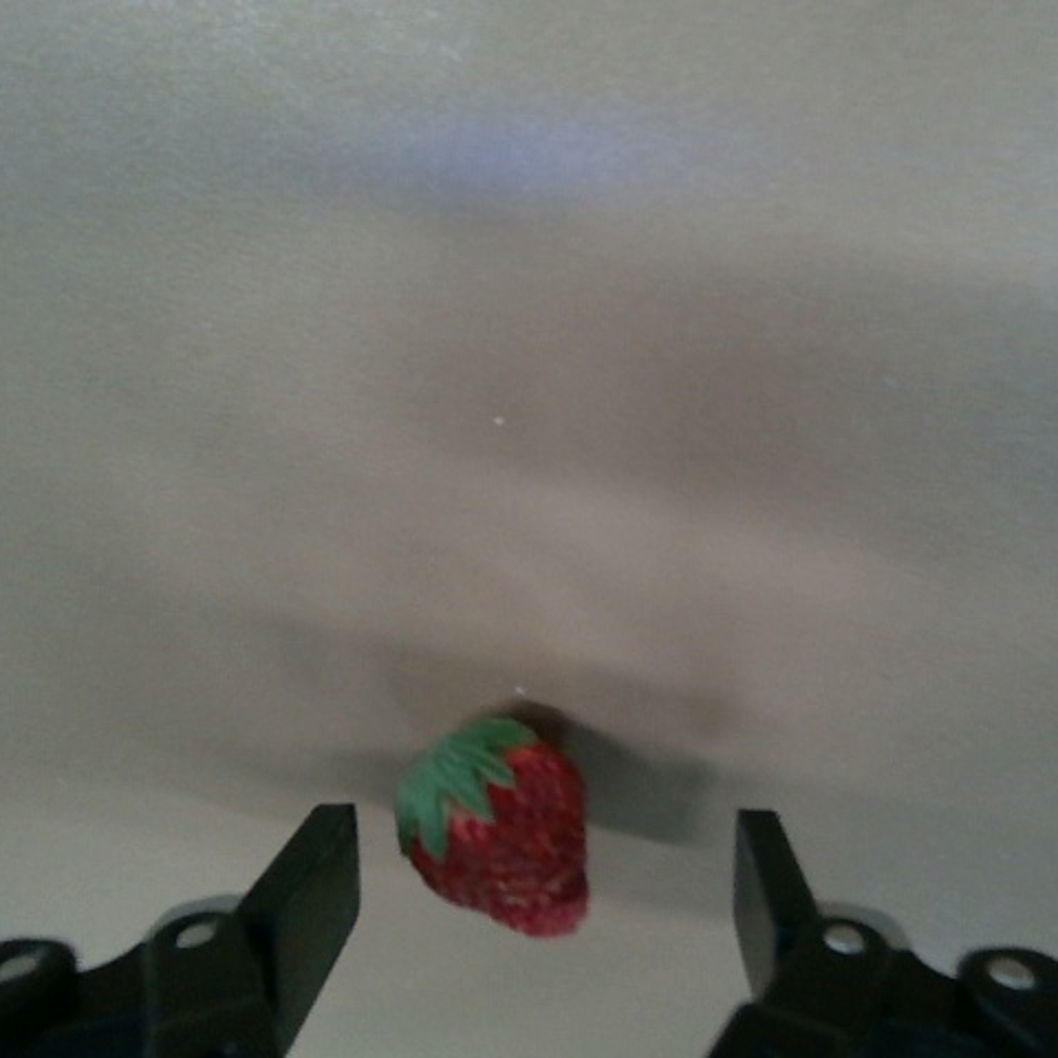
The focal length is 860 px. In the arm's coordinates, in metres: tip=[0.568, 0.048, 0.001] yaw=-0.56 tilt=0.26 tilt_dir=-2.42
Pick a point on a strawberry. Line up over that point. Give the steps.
Strawberry: at (499, 823)
Going straight down, the gripper lands at: (553, 842)
Gap right in the picture ≈ -0.006 m
Gap up in the picture ≈ 0.019 m
Picture right, in the arm's axes = (cos(yaw), sin(yaw)) = (cos(-0.56), sin(-0.56)) = (0.847, -0.531)
Picture up, in the arm's axes = (-sin(yaw), cos(yaw)) = (0.531, 0.847)
Move = gap right × picture right + gap up × picture up = -0.006 × (0.847, -0.531) + 0.019 × (0.531, 0.847) = (0.005, 0.019) m
Target = tip + move = (0.568, 0.048) + (0.005, 0.019) = (0.573, 0.067) m
Length of the move = √(0.005² + 0.019²) = 0.01965 m
Lined up before moving (within 0.02 m)? 0.01965 < 0.02, so yes
